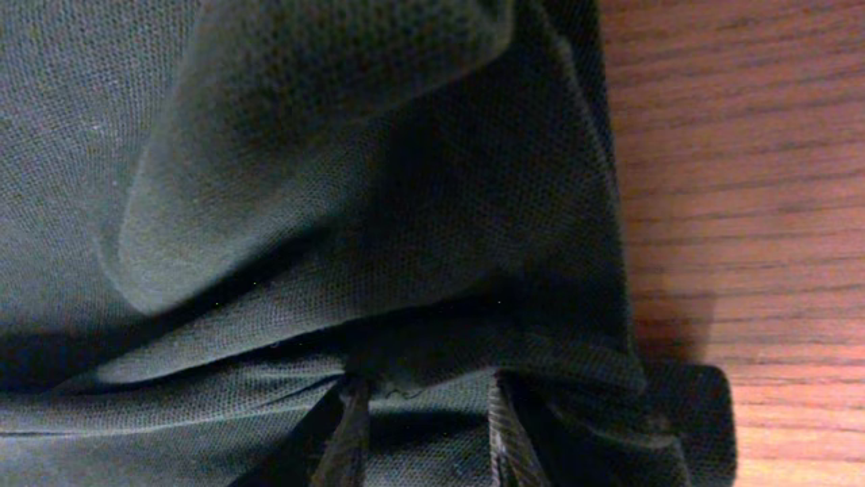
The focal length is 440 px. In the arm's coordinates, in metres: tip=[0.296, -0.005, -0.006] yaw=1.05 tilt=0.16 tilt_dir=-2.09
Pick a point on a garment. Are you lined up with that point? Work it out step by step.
Garment: at (311, 207)
Spot straight below the gripper: (427, 402)
Error right in the picture ≈ -0.021 m
Error up in the picture ≈ 0.044 m
Picture right, in the arm's axes = (cos(yaw), sin(yaw)) = (cos(1.05), sin(1.05)) = (0.498, 0.867)
Picture up, in the arm's axes = (-sin(yaw), cos(yaw)) = (-0.867, 0.498)
Move = error right × picture right + error up × picture up = -0.021 × (0.498, 0.867) + 0.044 × (-0.867, 0.498) = (-0.049, 0.004) m
Target = tip + move = (0.296, -0.005) + (-0.049, 0.004) = (0.247, -0.001) m
Length of the move = √((-0.049)² + 0.004²) = 0.049 m
Lined up (within 0.02 m)? 0.049 ≥ 0.02, so no
